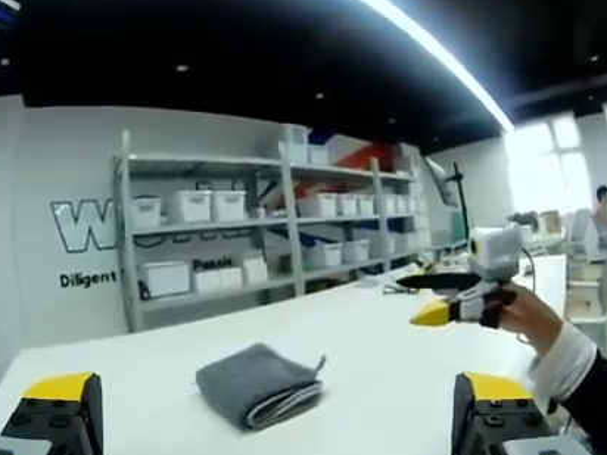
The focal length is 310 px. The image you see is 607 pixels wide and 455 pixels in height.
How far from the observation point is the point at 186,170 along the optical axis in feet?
8.798

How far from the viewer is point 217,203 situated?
2465 millimetres

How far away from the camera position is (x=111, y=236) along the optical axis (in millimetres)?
2389

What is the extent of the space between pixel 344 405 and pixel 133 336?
83.0 cm

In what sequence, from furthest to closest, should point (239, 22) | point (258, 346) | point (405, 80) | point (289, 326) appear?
point (405, 80), point (239, 22), point (289, 326), point (258, 346)

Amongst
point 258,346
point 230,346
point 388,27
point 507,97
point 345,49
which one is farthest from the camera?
point 507,97

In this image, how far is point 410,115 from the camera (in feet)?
14.372

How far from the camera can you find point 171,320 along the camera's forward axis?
2.585m

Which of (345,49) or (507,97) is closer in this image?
(345,49)

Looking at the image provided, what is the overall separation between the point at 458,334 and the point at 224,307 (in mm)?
2650

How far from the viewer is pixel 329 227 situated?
4234 mm

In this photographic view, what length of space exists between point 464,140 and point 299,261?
14.713ft

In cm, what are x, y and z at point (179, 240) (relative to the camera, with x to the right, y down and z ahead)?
(-119.2, 12.2, 283.3)

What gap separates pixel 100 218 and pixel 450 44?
154.71 inches

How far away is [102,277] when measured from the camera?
7.483ft

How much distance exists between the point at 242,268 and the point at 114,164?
158.7 centimetres

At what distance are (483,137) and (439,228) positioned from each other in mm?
2008

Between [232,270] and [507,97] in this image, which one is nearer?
[232,270]

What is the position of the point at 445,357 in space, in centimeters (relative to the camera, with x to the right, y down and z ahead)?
(30.2, 26.3, 56.3)

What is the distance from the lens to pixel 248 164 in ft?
9.400

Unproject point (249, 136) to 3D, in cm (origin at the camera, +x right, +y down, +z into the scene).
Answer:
(-62.9, -110.0, 359.8)

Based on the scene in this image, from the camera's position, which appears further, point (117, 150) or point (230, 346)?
point (117, 150)

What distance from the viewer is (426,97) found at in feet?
12.624
